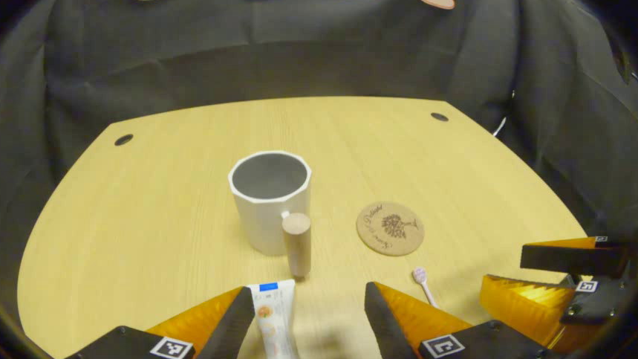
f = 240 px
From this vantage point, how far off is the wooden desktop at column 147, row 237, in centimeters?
26 centimeters
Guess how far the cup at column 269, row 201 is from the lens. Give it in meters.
0.20 meters
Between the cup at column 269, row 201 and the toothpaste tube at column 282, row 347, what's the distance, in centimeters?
16 centimeters
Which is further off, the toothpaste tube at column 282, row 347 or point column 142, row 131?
point column 142, row 131
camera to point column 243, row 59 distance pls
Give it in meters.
0.59 meters
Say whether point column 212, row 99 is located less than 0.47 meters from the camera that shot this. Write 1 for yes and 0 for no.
0
